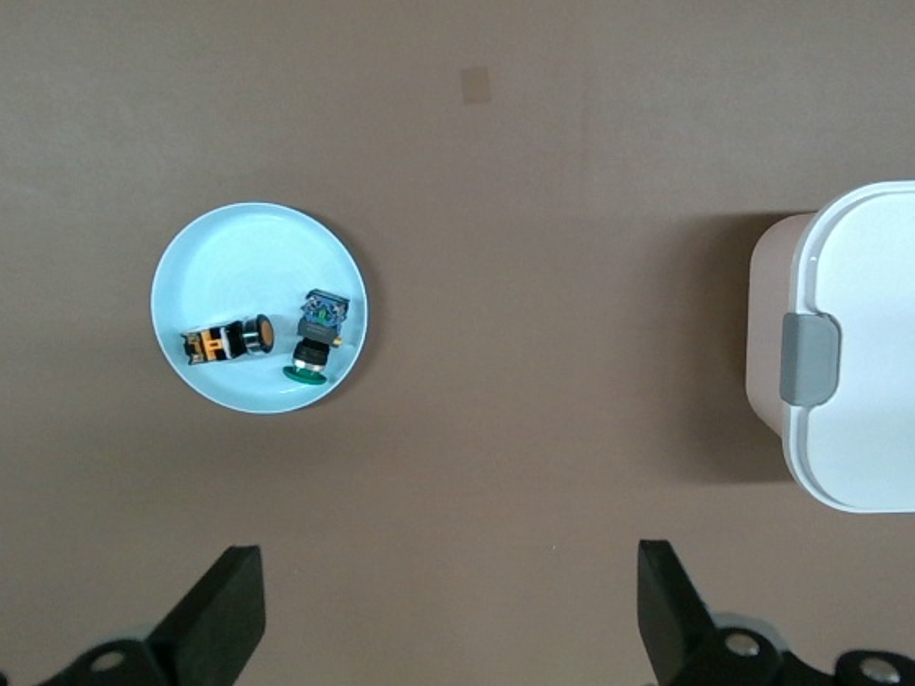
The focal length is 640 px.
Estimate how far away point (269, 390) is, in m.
0.571
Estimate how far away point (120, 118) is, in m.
0.535
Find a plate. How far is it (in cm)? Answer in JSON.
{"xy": [244, 259], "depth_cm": 55.6}
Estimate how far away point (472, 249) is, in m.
0.564
